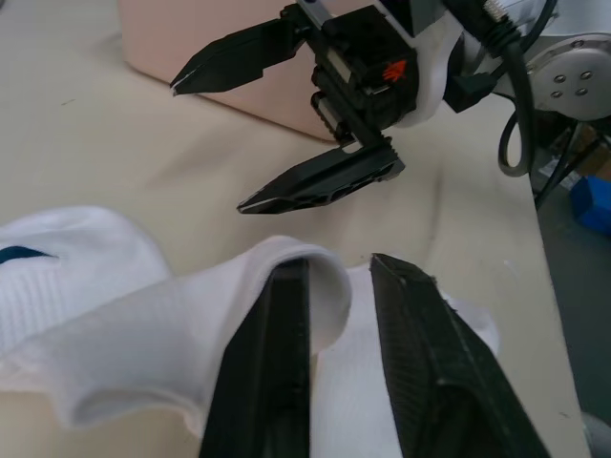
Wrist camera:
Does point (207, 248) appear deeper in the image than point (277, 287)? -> yes
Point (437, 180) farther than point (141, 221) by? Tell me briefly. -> It's 10.6 centimetres deeper.
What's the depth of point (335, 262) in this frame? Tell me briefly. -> Estimated at 9.4 centimetres.
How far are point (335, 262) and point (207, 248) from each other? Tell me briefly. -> Roughly 12.8 centimetres in a straight line.
